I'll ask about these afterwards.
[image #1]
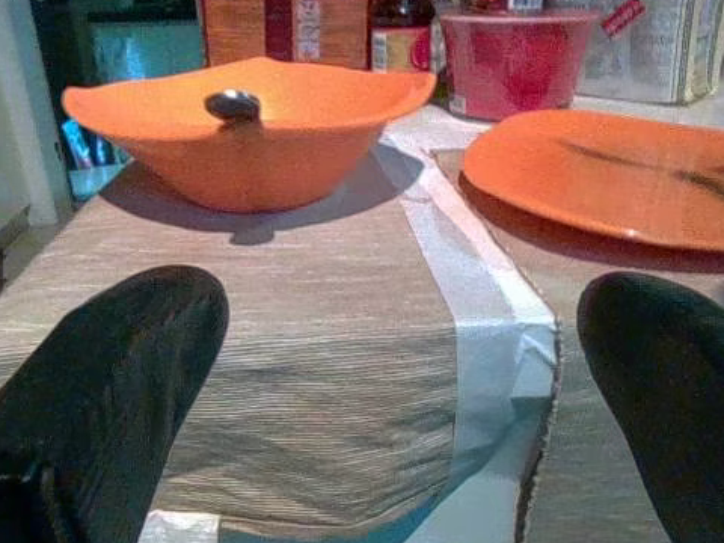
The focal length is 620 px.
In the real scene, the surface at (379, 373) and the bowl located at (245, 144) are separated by 11.0 centimetres, point to point.
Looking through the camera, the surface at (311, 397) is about 22.2 centimetres away.
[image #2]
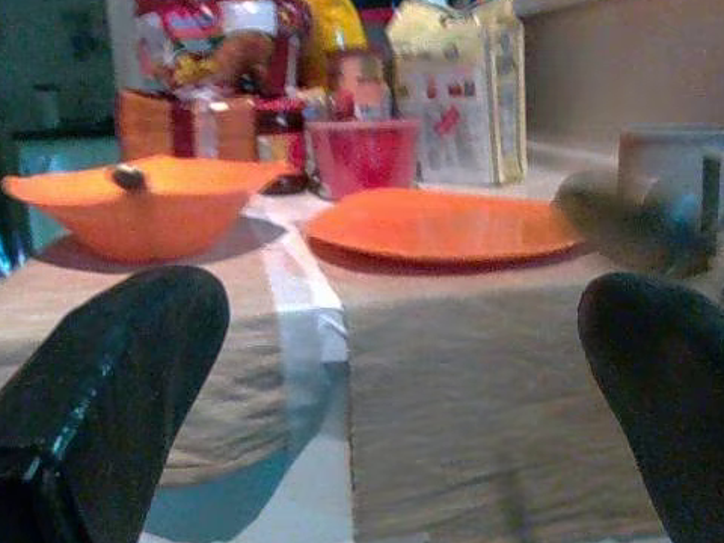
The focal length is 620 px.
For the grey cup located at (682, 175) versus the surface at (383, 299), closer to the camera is the surface at (383, 299).
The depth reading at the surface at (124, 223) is 38.5 centimetres.
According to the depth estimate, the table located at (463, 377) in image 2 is 37.0 centimetres from the camera.
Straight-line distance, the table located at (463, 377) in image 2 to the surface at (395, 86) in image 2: 45.0 centimetres.
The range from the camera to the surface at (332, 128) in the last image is 60.1 centimetres.
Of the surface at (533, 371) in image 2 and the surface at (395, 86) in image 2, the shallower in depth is the surface at (533, 371) in image 2.
